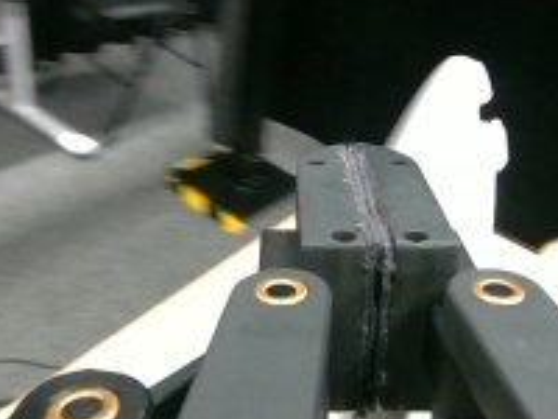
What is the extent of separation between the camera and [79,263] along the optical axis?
157.9 cm

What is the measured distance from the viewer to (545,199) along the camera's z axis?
1.309m

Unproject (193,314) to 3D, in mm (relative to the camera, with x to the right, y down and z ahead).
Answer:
(-78, 97, 566)

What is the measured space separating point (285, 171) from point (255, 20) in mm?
529

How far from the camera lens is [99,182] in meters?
1.874

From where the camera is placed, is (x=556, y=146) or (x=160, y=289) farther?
(x=160, y=289)

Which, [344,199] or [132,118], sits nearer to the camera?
[344,199]

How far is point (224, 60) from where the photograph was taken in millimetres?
1674

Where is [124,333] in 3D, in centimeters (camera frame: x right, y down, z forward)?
(-13.5, 10.9, 53.7)

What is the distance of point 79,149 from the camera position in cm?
198.4

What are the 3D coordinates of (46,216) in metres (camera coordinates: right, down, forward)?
(-0.642, 0.020, 1.710)

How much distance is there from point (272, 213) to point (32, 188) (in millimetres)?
706

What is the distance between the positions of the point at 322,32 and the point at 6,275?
3.307 feet

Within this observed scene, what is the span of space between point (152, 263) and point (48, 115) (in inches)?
31.47

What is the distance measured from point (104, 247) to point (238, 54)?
62.8 centimetres

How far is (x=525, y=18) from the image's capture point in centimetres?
122.2

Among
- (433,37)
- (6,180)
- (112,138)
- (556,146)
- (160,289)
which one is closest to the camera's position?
(556,146)

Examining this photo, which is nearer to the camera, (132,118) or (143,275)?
(143,275)

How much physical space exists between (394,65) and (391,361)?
1.469m

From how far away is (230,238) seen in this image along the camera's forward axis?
1.745m

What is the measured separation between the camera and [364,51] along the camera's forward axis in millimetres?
1531

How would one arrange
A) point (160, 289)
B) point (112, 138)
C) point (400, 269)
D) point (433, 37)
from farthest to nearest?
point (112, 138)
point (160, 289)
point (433, 37)
point (400, 269)

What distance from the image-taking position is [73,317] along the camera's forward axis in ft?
4.704
